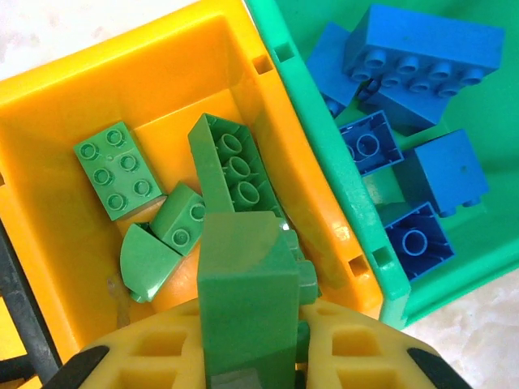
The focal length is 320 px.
1. Which should a helper touch first if told to work through the objects from right to left in this photo, the held green lego at x=247, y=296 or the green legos?
The held green lego
2. Which is horizontally closer to the image's right edge, the green legos or the held green lego at x=247, y=296?
The held green lego
3. Cropping away the upper part of the picture bit by bit, which of the held green lego at x=247, y=296 or the green legos is the last to remain?
The held green lego
4. Suppose someone insists the green legos is not farther from the camera than the held green lego at x=247, y=296. Are they right or wrong?
Wrong
5. If two balls were rolled at equal speed straight from the camera, one to the held green lego at x=247, y=296 and one to the green legos, which object would be hit later, the green legos or the held green lego at x=247, y=296?
The green legos
